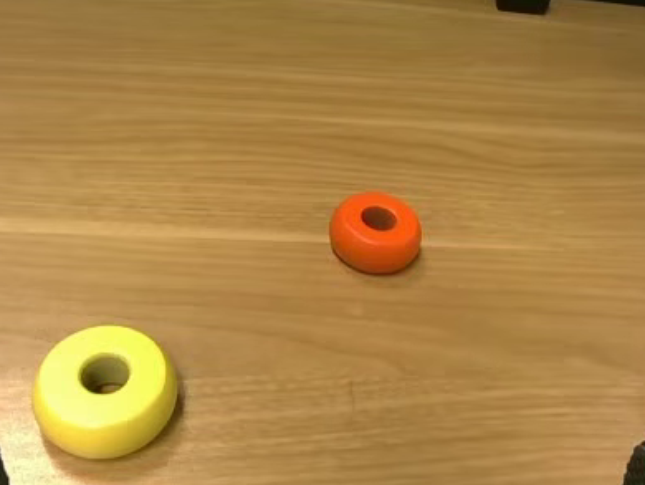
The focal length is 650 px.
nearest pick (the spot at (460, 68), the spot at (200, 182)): spot at (200, 182)
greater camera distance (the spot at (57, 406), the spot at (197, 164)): spot at (197, 164)
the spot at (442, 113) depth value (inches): 16.6
